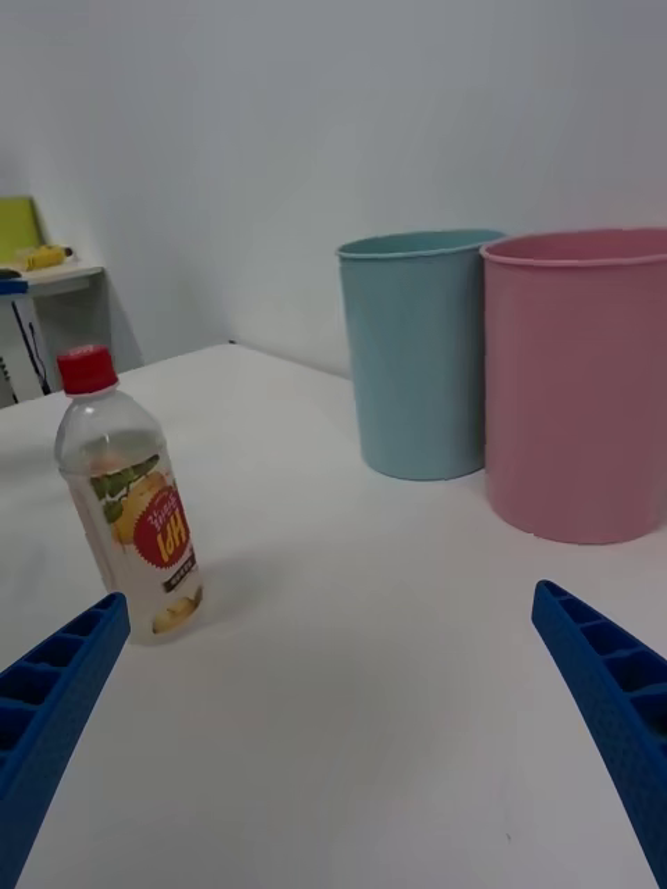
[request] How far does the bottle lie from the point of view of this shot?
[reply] 34 centimeters
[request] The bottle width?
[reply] 6 centimeters
